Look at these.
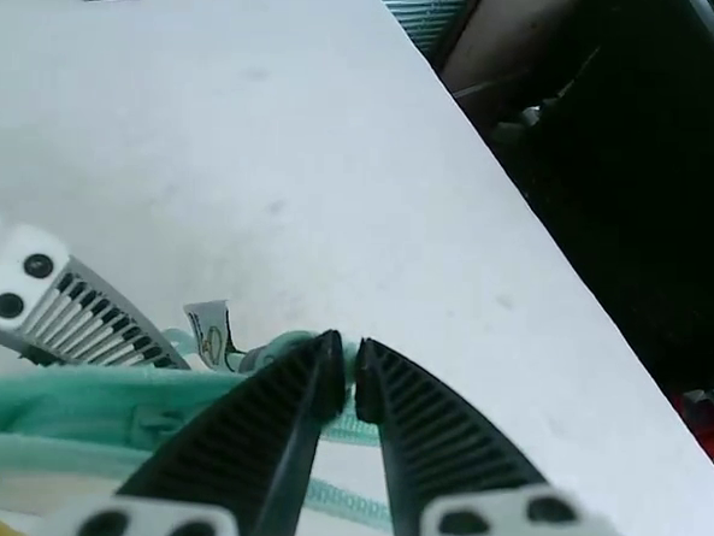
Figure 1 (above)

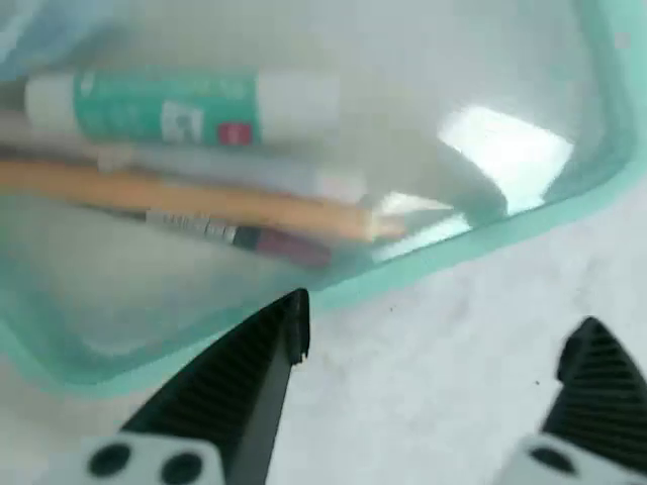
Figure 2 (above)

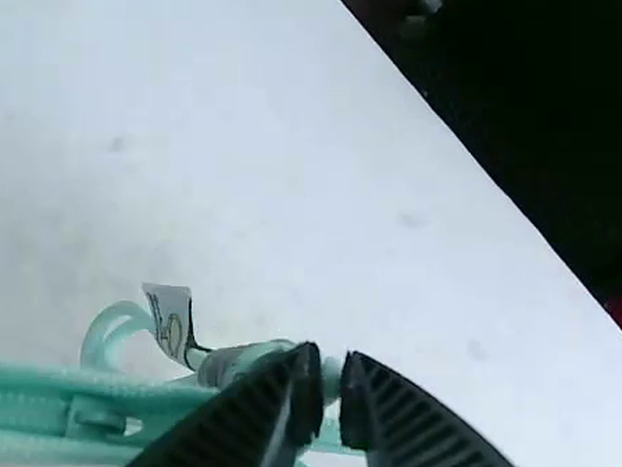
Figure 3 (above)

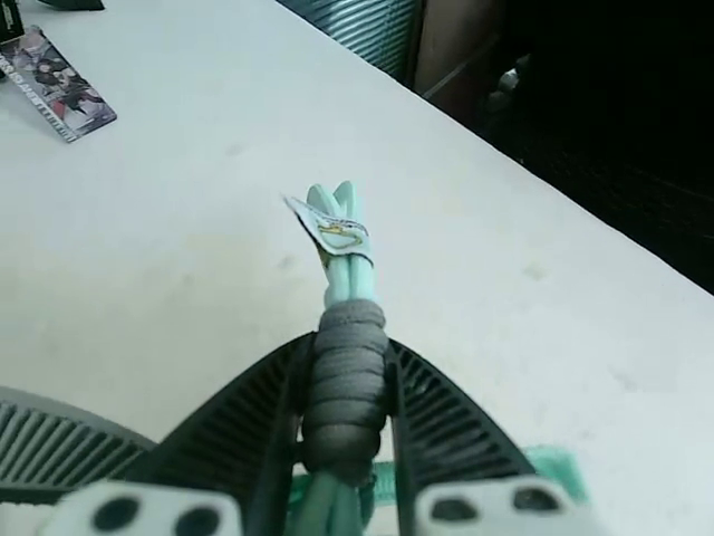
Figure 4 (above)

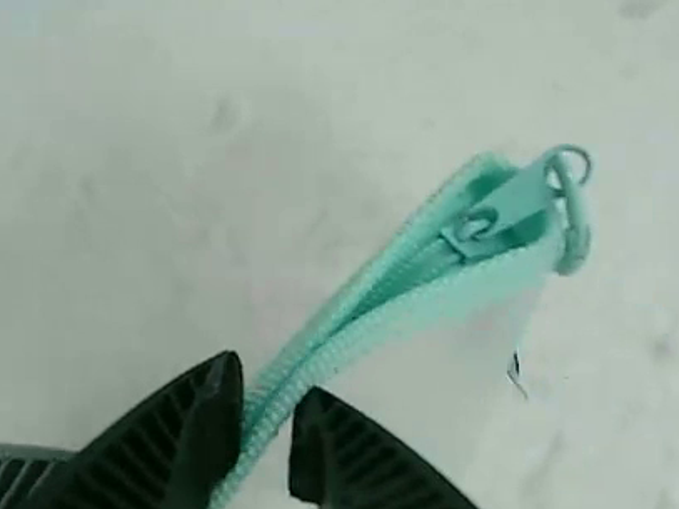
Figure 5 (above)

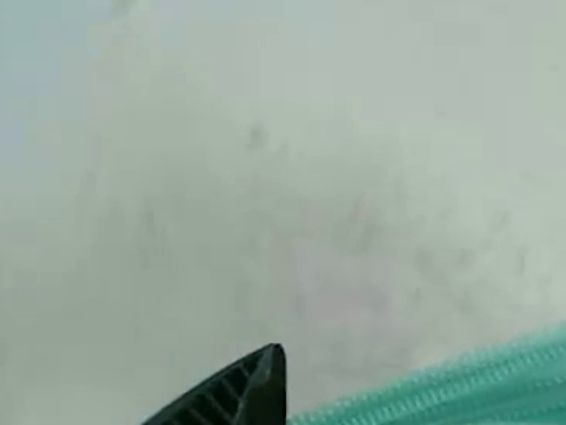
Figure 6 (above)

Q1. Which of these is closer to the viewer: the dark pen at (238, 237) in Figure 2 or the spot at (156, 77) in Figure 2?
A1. The spot at (156, 77) in Figure 2.

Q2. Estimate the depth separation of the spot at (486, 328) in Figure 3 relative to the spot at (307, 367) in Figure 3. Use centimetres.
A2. 31.6 centimeters.

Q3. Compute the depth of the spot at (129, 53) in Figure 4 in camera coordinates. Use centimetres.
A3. 46.9 centimeters.

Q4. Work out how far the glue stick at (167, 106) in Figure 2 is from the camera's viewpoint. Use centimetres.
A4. 14.7 centimeters.

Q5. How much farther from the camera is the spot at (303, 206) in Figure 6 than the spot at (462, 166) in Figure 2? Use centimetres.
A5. 18.0 centimeters.

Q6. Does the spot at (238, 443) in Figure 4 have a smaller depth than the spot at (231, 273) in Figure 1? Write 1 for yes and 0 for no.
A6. 1

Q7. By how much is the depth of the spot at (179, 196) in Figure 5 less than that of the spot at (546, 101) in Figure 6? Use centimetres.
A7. 4.8 centimeters.

